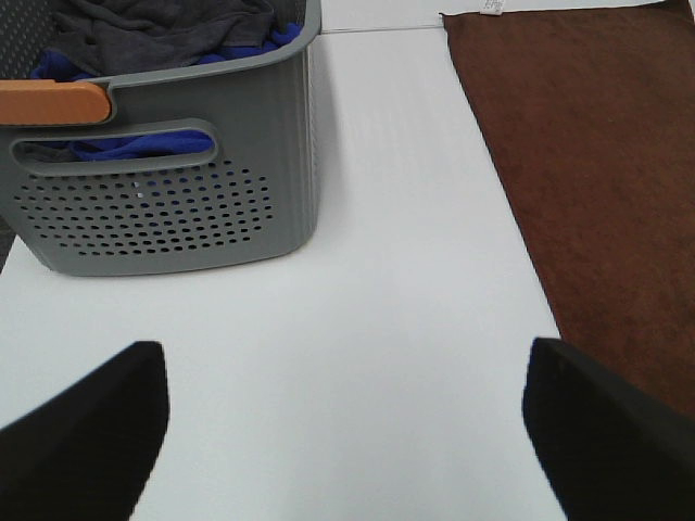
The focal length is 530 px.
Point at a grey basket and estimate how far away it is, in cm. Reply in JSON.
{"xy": [164, 205], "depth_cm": 37.2}
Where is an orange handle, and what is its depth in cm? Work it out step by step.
Pixel: (53, 103)
Endpoints: (55, 81), (55, 125)
Span in pixels = 125 − 81 = 44 px
Physical span ≈ 2.4 cm
Depth = focal length × physical span / span in pixels = 530 × 2.4 / 44 = 28.9 cm
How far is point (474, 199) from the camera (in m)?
0.496
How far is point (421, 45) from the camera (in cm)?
67.2
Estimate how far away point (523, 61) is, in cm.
64.4
